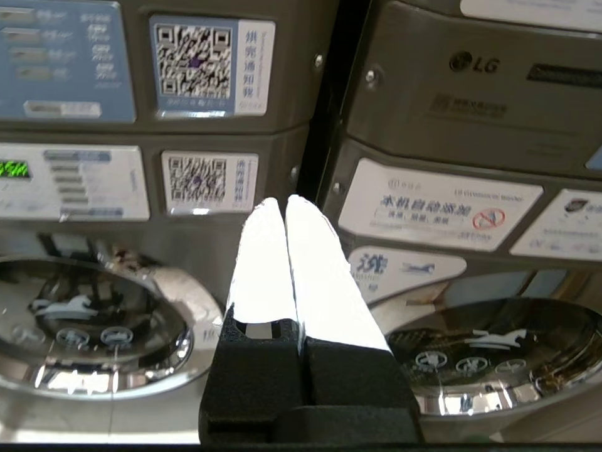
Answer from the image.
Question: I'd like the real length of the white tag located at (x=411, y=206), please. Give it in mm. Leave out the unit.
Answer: 191

